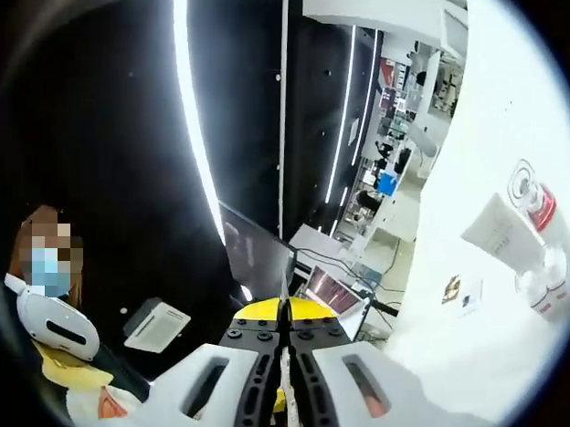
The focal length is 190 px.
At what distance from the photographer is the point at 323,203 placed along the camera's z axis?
5.760m

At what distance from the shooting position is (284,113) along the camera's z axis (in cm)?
276.1

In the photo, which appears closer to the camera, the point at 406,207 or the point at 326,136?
the point at 406,207

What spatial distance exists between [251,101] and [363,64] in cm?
430.7

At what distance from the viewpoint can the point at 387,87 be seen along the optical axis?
11.998ft

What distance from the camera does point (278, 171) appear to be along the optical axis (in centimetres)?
338.3

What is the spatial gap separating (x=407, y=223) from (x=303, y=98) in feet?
8.916

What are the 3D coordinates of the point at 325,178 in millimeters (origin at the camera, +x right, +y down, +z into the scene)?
(1106, -959, 5135)

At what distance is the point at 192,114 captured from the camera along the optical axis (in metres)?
1.416

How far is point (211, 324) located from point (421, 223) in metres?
4.383

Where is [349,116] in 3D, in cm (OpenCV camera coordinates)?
(178.1, -269.6, 466.1)

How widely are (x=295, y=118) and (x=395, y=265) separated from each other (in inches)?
128.59

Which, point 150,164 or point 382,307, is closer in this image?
point 382,307

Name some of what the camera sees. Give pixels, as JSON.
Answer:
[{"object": "tube", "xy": [501, 234]}, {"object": "white table", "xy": [470, 350]}]

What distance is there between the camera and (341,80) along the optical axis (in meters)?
3.619

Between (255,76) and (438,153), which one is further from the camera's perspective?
(255,76)

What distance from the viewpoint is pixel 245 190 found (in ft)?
9.652

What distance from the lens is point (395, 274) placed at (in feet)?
9.499
